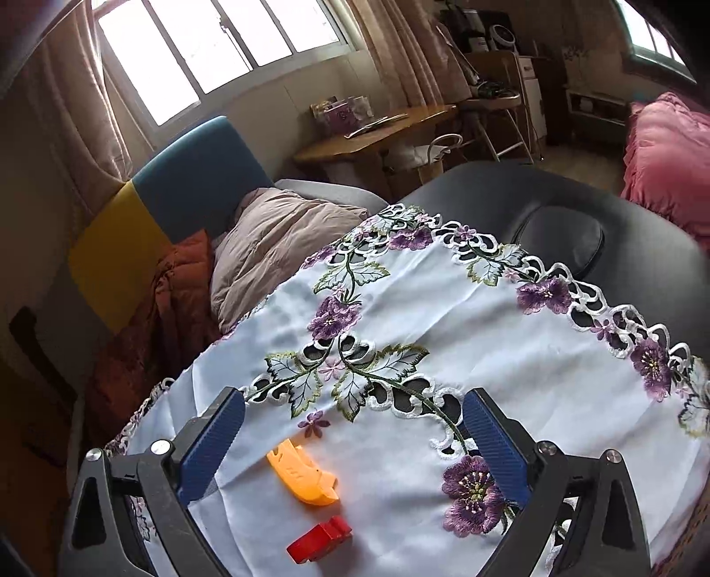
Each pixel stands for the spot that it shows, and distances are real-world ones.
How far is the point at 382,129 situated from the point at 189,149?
628 mm

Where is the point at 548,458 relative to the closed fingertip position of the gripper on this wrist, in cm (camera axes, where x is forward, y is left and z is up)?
(-7.4, -5.6, -0.6)

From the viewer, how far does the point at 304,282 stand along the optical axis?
1.211 feet

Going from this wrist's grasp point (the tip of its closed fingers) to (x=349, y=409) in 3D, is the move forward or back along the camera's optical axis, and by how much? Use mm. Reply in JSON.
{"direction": "forward", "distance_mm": 98}

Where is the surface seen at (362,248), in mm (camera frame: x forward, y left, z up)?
(377, -13, 88)

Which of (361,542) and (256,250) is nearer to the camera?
(361,542)

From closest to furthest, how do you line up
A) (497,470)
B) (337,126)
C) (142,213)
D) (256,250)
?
1. (497,470)
2. (256,250)
3. (142,213)
4. (337,126)

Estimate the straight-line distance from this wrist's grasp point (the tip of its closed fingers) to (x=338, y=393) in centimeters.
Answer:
11.9

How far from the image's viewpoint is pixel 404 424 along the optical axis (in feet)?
0.66

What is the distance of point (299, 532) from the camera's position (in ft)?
0.54

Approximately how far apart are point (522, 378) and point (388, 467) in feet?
0.41

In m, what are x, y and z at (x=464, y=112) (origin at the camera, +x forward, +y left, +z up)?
(1.106, -0.610, 1.083)

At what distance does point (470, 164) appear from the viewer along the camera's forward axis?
1.456ft

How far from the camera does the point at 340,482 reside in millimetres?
188

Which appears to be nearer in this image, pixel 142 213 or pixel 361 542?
pixel 361 542

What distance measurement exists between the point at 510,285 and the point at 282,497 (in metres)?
0.29

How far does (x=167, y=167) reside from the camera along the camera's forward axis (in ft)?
2.01

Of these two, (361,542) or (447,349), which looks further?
(447,349)

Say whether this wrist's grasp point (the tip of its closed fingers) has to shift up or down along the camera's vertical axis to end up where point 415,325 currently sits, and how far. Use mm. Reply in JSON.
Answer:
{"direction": "up", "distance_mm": 23}

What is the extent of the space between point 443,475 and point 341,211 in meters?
0.45

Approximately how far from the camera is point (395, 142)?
69.8 centimetres

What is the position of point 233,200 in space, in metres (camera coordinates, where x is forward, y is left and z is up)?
(0.743, 0.373, 0.342)

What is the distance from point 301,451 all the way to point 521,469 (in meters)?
0.19

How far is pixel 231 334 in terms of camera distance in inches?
14.53

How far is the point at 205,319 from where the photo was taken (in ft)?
1.69

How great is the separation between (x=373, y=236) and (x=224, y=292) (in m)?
0.33

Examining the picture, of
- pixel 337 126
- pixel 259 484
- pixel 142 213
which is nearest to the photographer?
pixel 259 484
